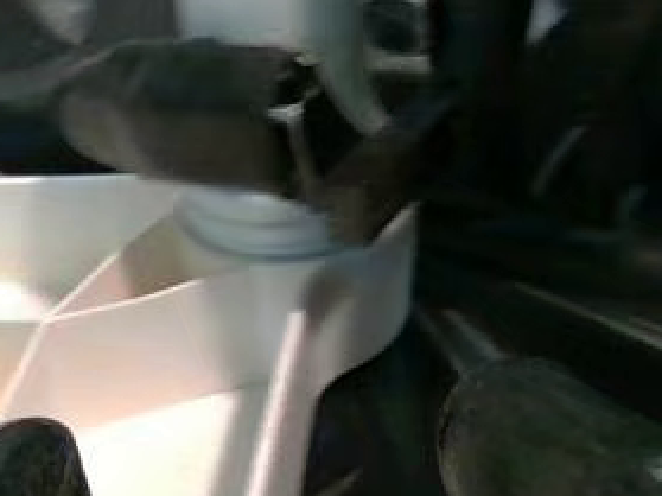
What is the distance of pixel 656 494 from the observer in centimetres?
7.2

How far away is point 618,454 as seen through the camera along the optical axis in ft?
0.252

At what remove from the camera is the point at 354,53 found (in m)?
0.173

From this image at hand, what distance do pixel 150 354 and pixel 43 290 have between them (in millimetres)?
50

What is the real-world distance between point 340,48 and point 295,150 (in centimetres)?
2.5

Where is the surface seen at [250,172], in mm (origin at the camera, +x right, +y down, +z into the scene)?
(-14, -12, 160)

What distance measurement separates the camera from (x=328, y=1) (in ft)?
0.544

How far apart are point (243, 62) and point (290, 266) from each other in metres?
0.046

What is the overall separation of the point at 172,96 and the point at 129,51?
19mm

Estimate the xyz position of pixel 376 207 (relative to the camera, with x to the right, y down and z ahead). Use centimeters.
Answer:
(0.7, -0.6, 16.6)

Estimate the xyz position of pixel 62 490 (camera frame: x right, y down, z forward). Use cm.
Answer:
(-2.5, 2.3, 8.6)

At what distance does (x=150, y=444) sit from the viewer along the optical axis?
0.190m

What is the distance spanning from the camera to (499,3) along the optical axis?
0.176 metres

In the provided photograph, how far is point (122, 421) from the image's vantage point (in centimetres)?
19.6

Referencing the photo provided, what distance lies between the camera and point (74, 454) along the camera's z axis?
95 mm

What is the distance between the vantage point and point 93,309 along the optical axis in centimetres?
18.8
